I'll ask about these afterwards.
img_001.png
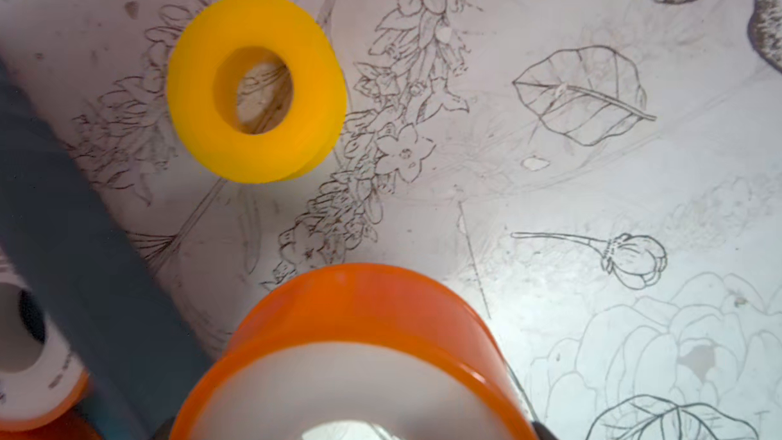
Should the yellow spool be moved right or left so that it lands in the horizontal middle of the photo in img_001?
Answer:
right
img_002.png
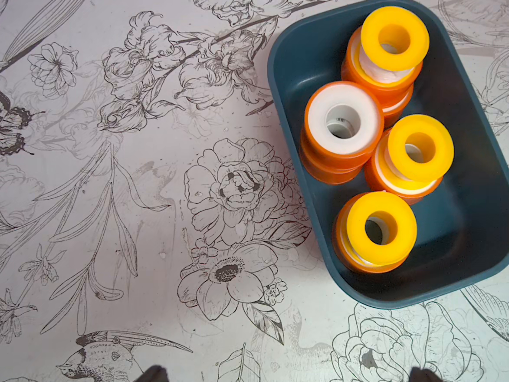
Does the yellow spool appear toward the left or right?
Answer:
right
